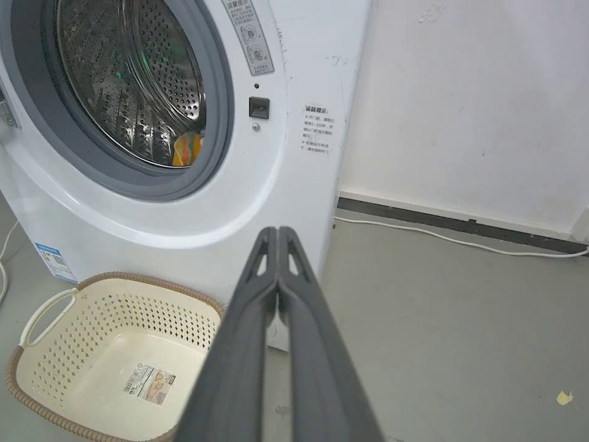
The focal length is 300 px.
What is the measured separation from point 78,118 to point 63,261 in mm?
325

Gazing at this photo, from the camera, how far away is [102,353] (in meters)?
0.561

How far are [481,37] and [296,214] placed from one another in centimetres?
61.9

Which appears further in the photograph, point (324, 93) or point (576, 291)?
point (576, 291)

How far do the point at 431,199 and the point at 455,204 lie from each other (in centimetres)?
6.6

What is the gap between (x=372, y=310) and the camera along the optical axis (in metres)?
0.714

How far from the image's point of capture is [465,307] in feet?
2.412

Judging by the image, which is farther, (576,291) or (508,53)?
(576,291)

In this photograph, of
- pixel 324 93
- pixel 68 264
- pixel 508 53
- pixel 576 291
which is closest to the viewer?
pixel 324 93

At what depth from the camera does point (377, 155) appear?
2.840 ft

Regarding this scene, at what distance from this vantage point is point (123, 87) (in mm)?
462

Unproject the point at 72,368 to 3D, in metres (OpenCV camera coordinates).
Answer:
(-0.406, 0.272, 0.508)

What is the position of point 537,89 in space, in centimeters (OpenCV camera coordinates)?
(53.8, -29.1, 68.4)

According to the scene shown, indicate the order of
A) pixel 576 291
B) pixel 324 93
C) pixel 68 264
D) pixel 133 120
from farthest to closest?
1. pixel 576 291
2. pixel 68 264
3. pixel 133 120
4. pixel 324 93

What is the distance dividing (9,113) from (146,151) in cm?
20.5

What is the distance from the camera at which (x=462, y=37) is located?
65.8cm

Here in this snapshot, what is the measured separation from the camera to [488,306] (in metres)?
0.740

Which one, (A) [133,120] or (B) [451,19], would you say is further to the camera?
(B) [451,19]

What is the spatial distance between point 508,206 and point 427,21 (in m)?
0.534

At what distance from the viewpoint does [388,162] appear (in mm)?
869

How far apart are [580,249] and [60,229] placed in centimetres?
128.8

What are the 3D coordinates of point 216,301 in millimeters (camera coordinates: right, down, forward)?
(-139, 142, 521)

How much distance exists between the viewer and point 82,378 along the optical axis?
52.0 centimetres
